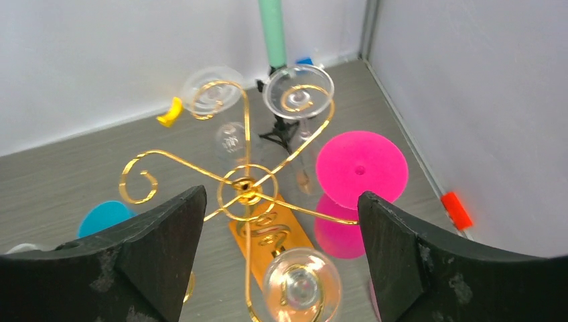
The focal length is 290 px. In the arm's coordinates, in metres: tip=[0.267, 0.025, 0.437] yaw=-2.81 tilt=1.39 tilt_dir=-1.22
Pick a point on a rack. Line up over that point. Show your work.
Rack: at (246, 187)
Going straight down, the gripper lands at: (315, 286)
Gap right in the image ≈ -0.047 m
Gap up in the image ≈ 0.053 m
Image right, in the arm's axes = (cos(yaw), sin(yaw)) = (cos(-2.81), sin(-2.81)) = (-0.946, -0.326)
Image up, in the arm's axes = (-sin(yaw), cos(yaw)) = (0.326, -0.946)
Move = gap right · image right + gap up · image up = -0.047 · (-0.946, -0.326) + 0.053 · (0.326, -0.946) = (0.062, -0.035) m
Target = tip + move = (0.267, 0.025) + (0.062, -0.035) = (0.329, -0.010) m
Length of the move = √(0.062² + (-0.035)²) = 0.071 m
Lined up before the move (within 0.02 m)? 0.071 ≥ 0.02, so no
